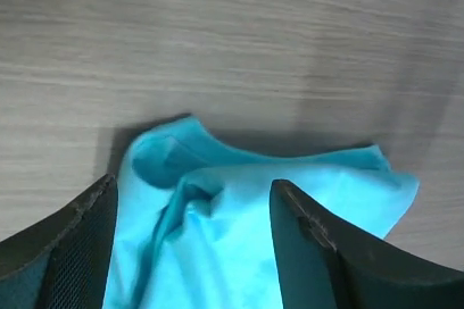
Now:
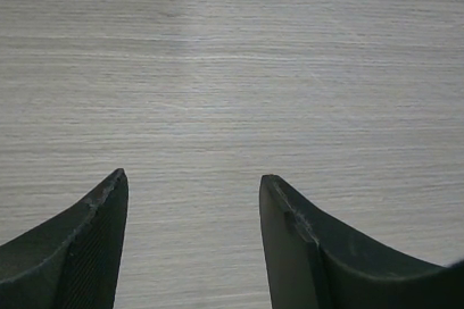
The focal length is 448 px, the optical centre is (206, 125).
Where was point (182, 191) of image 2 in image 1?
out of view
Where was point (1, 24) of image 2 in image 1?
out of view
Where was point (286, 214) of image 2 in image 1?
on the gripper
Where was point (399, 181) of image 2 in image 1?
out of view
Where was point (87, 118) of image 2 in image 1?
out of view
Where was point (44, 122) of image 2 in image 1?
out of view
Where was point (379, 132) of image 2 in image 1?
out of view
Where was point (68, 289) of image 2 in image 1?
on the gripper
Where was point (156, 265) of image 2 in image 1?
out of view
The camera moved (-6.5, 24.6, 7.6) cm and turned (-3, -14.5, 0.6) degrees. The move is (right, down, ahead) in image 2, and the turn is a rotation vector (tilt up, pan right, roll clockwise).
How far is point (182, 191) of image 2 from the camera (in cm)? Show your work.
Same point in image 1: out of view, so can't triangulate
Depth: about 30.2 cm
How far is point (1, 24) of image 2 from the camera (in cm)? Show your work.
Same point in image 1: out of view, so can't triangulate
Depth: about 23.6 cm
